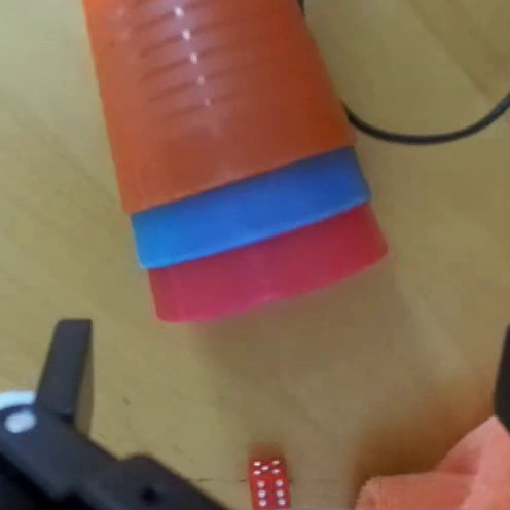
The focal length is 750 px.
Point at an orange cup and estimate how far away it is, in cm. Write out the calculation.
Pixel: (223, 108)
Edge pixels: (96, 68), (295, 5)
Span in the image = √((295 - 96)² + (68 - 5)²) = 209 px
Real span ≈ 6.1 cm
Depth = focal length × real span / span in the image = 750 × 6.1 / 209 = 21.9 cm
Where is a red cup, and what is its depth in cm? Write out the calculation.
Pixel: (264, 272)
Edge pixels: (154, 303), (382, 235)
Span in the image = √((382 - 154)² + (303 - 235)²) = 238 px
Real span ≈ 7.0 cm
Depth = focal length × real span / span in the image = 750 × 7.0 / 238 = 22.1 cm
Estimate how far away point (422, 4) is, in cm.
25.4
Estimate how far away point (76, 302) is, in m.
0.297
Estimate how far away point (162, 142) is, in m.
0.212
